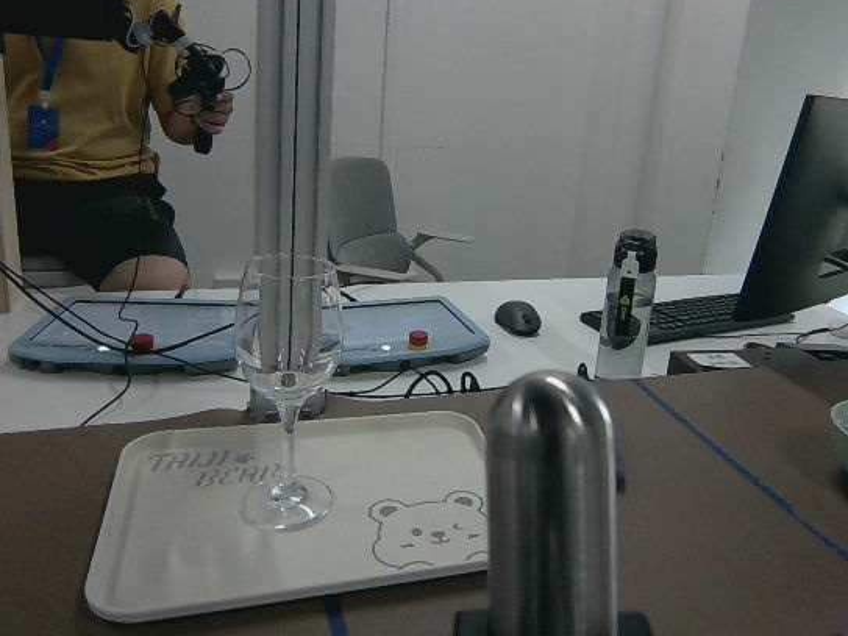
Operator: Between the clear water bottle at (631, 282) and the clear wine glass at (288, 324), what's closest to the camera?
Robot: the clear wine glass
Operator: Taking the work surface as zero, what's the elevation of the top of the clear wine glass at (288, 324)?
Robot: 19.4cm
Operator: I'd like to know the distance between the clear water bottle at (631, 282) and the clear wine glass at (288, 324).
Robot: 61.8cm
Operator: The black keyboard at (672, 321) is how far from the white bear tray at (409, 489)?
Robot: 85.0cm
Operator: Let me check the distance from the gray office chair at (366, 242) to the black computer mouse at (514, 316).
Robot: 110.8cm
